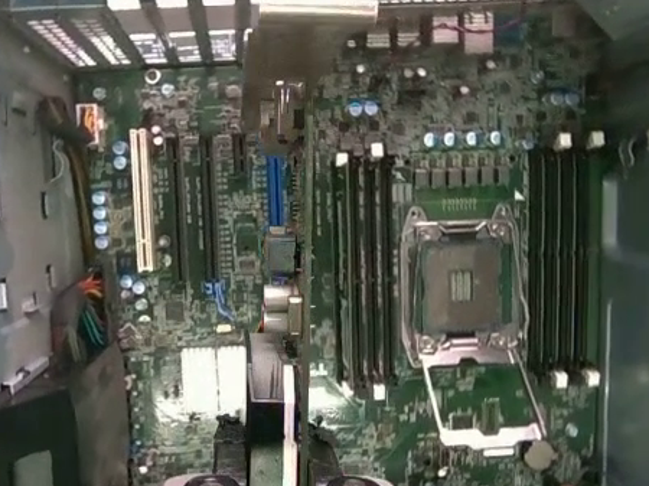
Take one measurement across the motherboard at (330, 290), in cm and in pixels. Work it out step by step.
Real span ≈ 30.5 cm
Opposite edges: (118, 319), (596, 255)
Apparent span = √((596 − 118)² + (319 − 255)²) = 482 px
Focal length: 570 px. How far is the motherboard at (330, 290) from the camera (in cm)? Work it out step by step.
Distance from the camera = focal length × real span ÷ apparent span = 570 × 30.5 ÷ 482 = 36.1 cm
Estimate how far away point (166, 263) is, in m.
0.356
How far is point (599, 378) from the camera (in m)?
0.348
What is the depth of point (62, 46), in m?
0.291
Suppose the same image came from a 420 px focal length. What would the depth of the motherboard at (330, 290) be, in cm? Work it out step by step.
Distance from the camera = focal length × real span ÷ apparent span = 420 × 30.5 ÷ 482 = 26.6 cm
